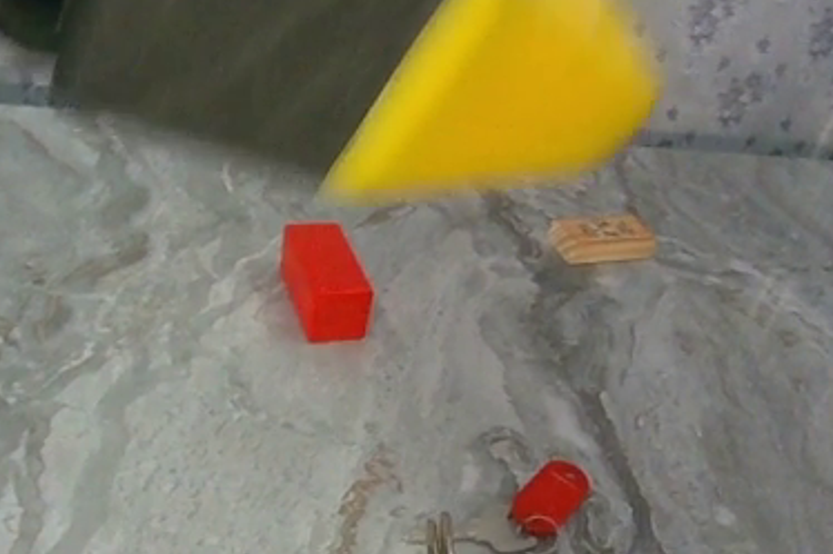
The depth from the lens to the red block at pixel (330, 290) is 40.8 cm.
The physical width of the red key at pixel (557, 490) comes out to 2.2 cm.
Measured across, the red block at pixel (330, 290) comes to 3.8 cm.
